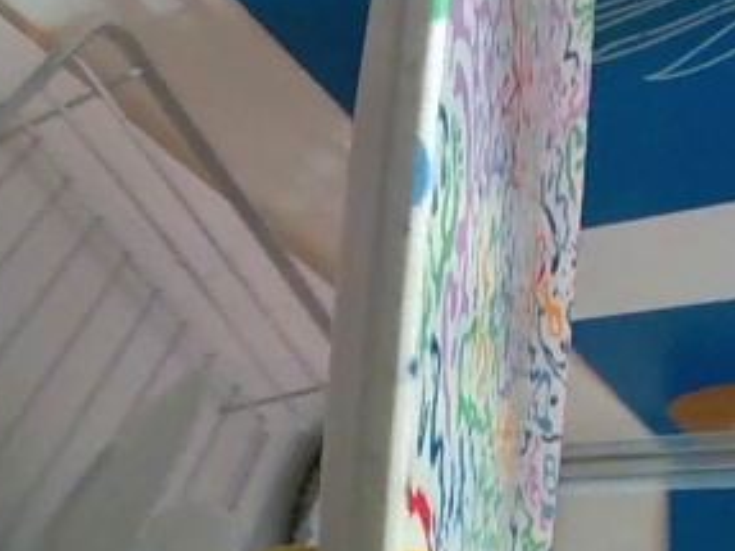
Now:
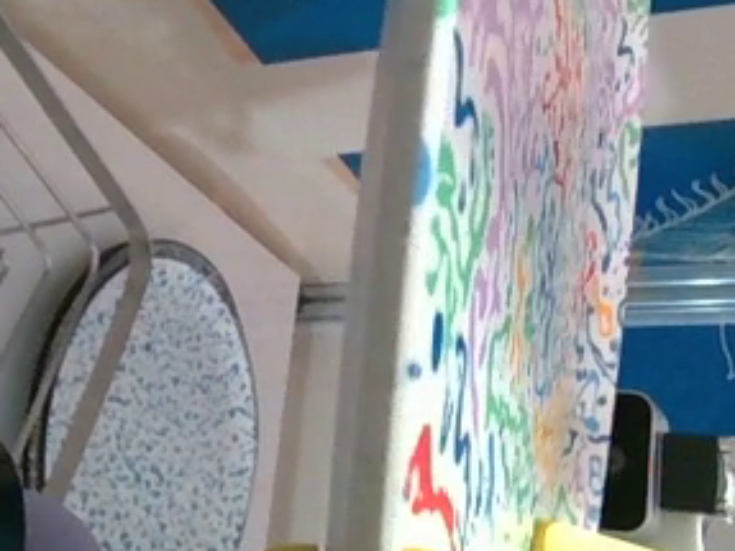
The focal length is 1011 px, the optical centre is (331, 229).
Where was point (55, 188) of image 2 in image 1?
[305, 361]
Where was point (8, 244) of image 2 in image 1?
[268, 412]
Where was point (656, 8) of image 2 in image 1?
out of view
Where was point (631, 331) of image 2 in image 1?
out of view
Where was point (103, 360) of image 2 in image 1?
hidden
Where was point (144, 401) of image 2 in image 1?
out of view
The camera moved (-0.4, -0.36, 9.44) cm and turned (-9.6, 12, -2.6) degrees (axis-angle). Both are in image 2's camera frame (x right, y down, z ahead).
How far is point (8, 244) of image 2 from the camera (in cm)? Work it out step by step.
In image 1: (268, 412)
Lens distortion: small
With the camera's turn undone = (268, 412) rotated by (9.6, -12, 2.6) degrees = (47, 236)
Parallax in x = 47 - 8 = 39 px
Pixels from centre = 47 - 331 = -284 px
Depth = (focal length * move right - pixels from centre * move ahead) / parallax = (1011 * (-0.4) - (-284) * 9.44) / 39 = (-404.4 - (-2680.96)) / 39 = 2276.56 / 39 = 58.4 cm
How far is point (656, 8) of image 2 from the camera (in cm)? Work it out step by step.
In image 1: out of view, so can't triangulate
Depth ≈ 54.9 cm
